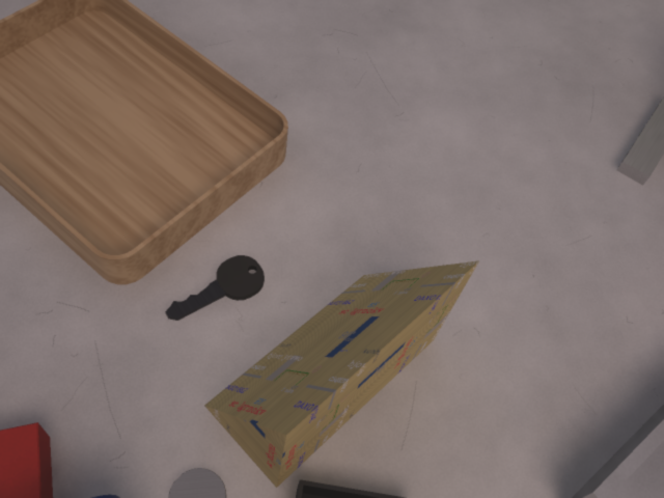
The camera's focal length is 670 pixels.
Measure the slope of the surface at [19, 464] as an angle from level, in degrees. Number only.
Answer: 0
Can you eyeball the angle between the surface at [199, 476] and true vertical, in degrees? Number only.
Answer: 90
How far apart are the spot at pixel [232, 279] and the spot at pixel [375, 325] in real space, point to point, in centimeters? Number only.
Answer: 8.3
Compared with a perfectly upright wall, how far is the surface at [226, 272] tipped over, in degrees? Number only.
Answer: 90
